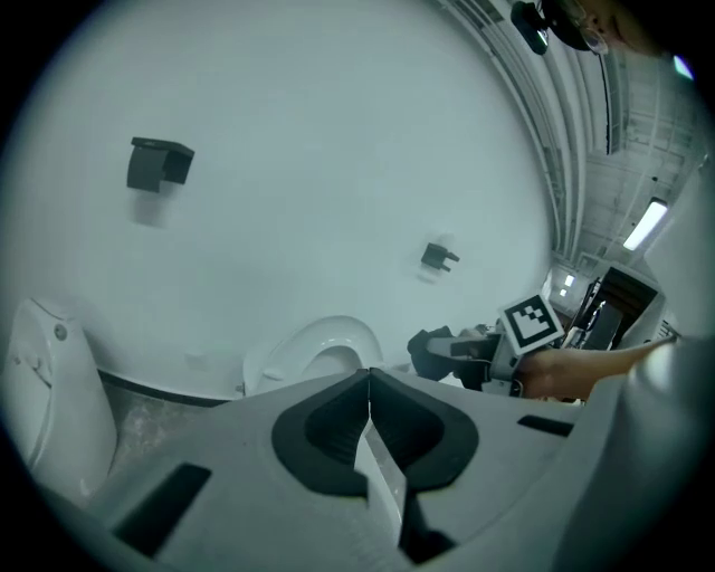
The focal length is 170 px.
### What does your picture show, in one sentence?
A fisheye view shows a gripper holding a thin pale item in front of a pale wall with white bathroom-style fixtures, while a person's arm and a second gripper device appear on the right.

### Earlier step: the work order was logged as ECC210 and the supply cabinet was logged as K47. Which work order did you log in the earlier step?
The work order was logged as ECC210.

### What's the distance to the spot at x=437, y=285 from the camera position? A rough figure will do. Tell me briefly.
93 centimetres, roughly.

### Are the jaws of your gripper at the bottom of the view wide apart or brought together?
The dark jaws are brought together, with a thin pale item between them.

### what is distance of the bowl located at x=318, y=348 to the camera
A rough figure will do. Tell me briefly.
Roughly 33 centimetres from the viewpoint.

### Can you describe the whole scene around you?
You are facing a plain pale wall with two dark fixtures mounted on it, and white bathroom-style fixtures stand below. On the right, a person's arm reaches in with another gripper device that carries a black-and-white square marker. Beyond it are ceiling lights and exposed pipes, and part of a person's face with glasses shows at the top right corner.

